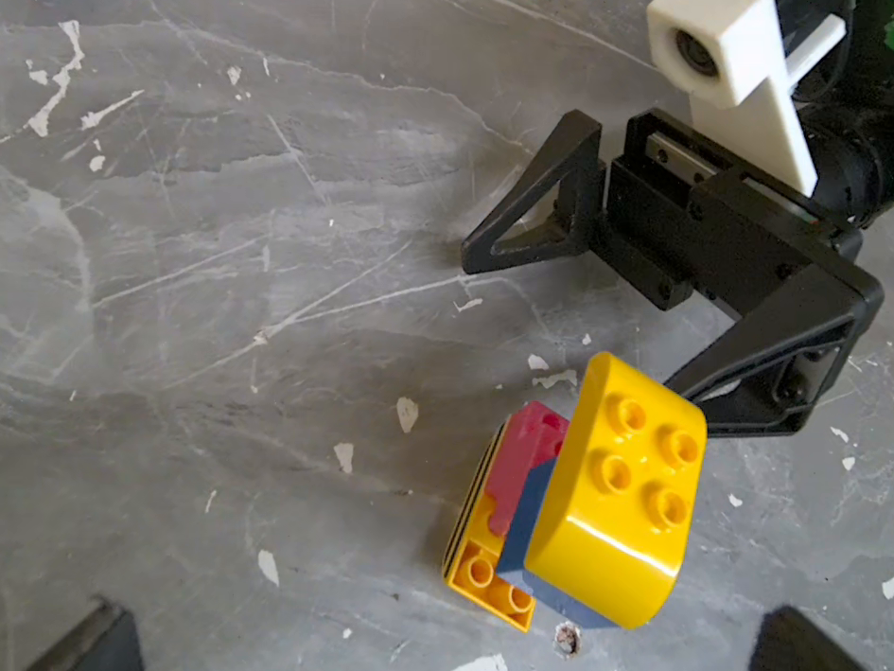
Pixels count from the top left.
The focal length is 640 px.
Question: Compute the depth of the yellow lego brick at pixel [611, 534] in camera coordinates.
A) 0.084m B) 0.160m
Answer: B

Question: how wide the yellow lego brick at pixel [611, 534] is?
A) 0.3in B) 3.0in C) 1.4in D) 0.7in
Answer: C

